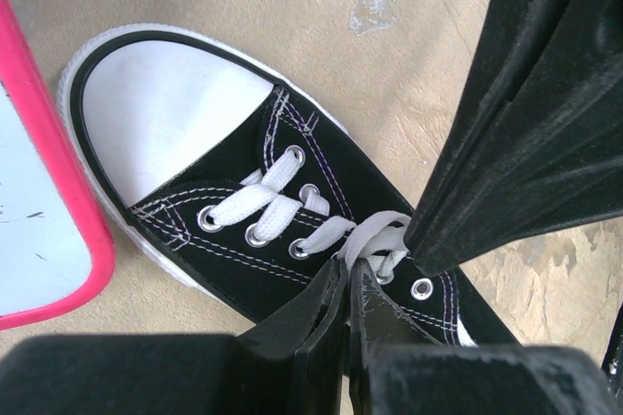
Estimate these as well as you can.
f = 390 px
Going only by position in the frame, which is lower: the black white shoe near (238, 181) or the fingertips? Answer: The fingertips
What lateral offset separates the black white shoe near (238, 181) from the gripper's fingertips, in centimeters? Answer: Left by 4.0 cm
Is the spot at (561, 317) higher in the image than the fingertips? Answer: No
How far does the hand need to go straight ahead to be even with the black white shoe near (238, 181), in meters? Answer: Approximately 0.019 m
